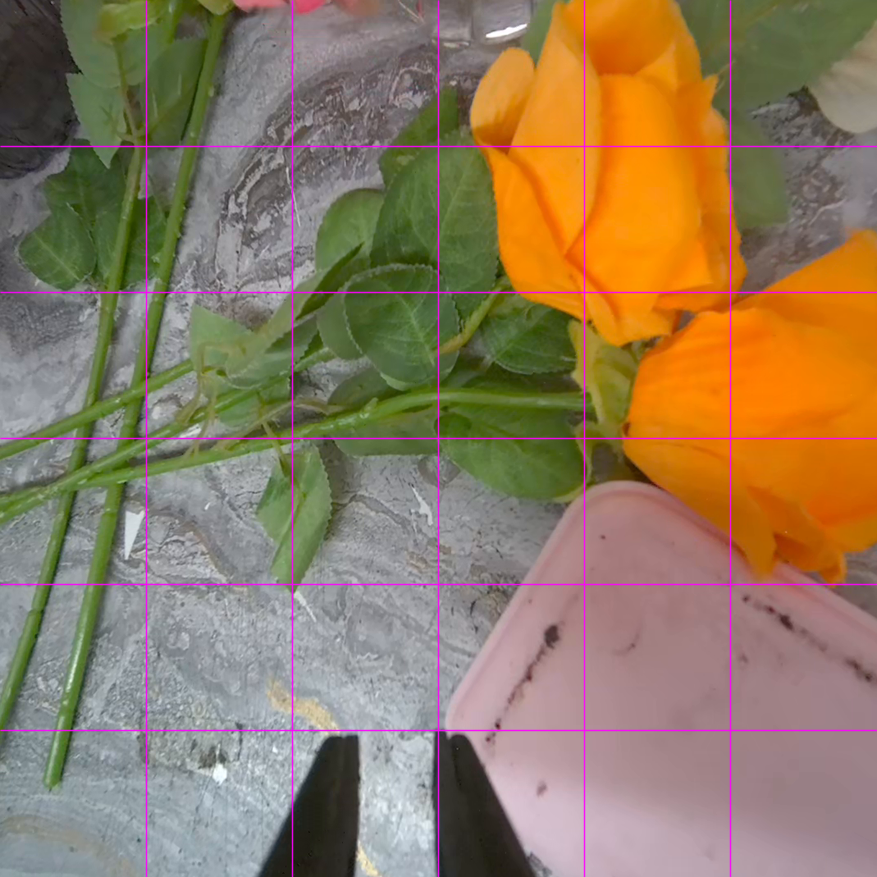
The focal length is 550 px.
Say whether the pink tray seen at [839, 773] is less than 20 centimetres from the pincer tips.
yep
